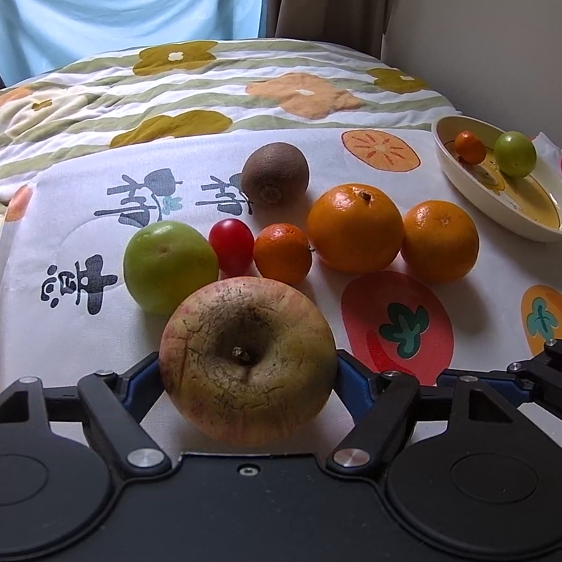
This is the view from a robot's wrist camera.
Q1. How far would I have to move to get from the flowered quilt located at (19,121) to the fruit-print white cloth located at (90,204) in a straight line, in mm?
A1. Around 745 millimetres.

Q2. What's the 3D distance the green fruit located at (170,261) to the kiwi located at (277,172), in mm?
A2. Around 110 millimetres.

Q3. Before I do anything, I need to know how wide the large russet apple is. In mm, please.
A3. Around 63 millimetres.

